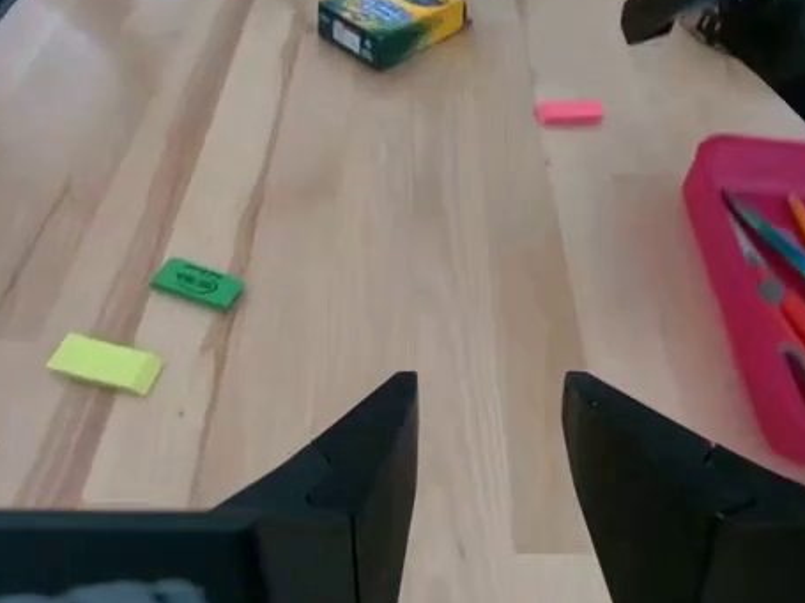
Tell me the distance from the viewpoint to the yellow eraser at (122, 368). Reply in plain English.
Estimated at 27.2 centimeters.

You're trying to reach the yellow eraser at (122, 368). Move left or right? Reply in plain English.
The answer is left.

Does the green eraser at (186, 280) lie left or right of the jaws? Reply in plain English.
Confirmed: left.

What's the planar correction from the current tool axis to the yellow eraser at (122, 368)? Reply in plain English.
You'd move 15.9 centimeters left and 7.2 centimeters down.

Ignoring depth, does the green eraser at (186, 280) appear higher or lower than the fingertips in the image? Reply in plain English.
The green eraser at (186, 280) is higher in the image.

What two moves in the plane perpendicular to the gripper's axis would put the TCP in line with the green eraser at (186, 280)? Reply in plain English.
It's 14.3 centimeters left and 4.4 centimeters down in the gripper's frame.

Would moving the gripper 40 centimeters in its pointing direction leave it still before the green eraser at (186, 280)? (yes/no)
No.

